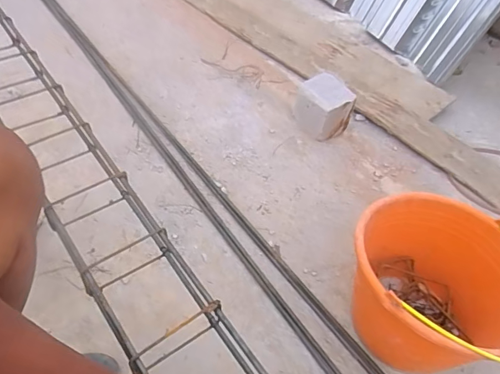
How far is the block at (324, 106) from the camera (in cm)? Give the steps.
Opposite edges: (324, 72), (324, 141)
Physical size ≈ 20.1 cm
Apparent size = 141 - 72 = 69 px
Focal length ≈ 430 px
Depth = focal length · physical size / apparent size = 430 · 20.1 / 69 = 125.3 cm
